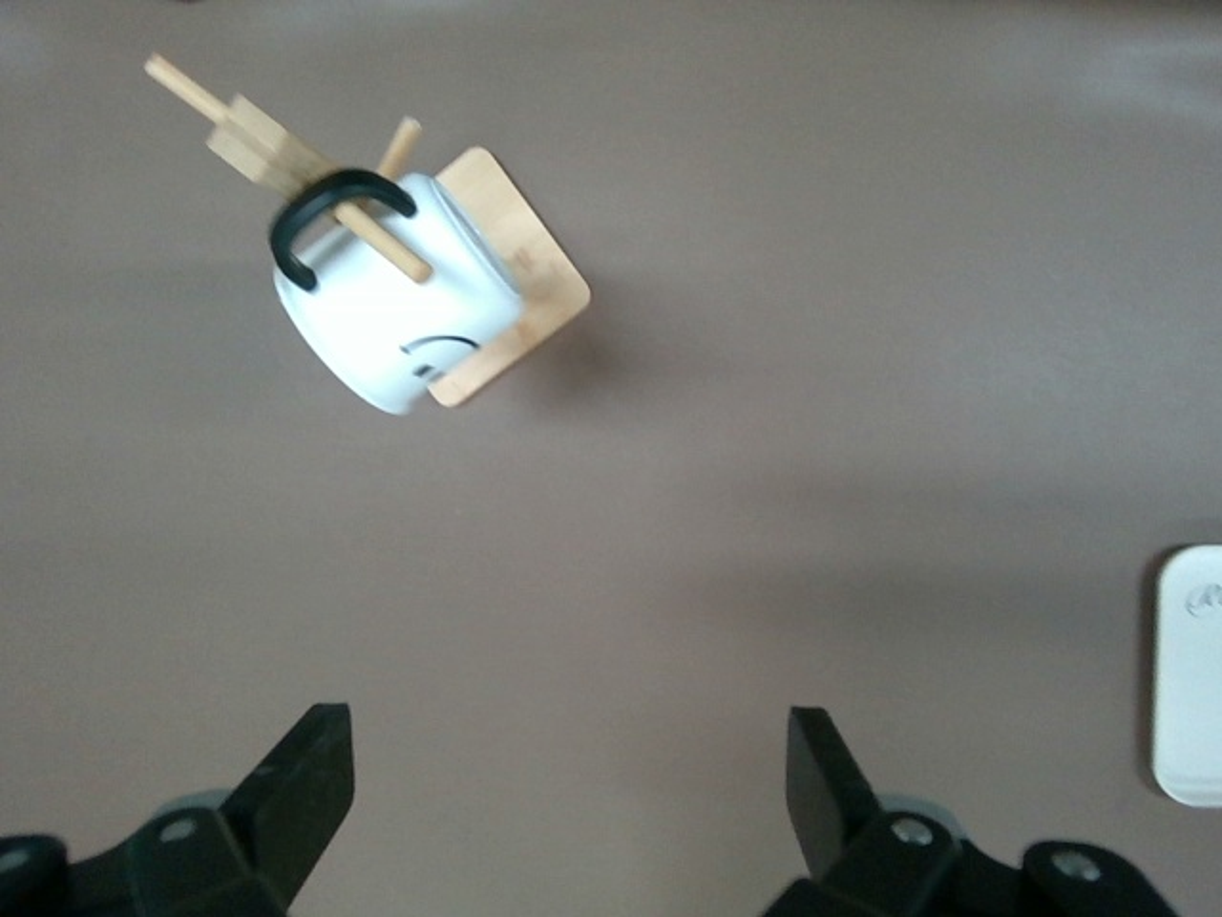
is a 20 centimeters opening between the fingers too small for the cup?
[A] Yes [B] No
[B] No

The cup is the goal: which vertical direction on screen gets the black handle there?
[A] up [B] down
[B] down

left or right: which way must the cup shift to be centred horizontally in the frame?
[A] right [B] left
[A] right

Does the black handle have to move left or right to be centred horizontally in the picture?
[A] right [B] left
[A] right

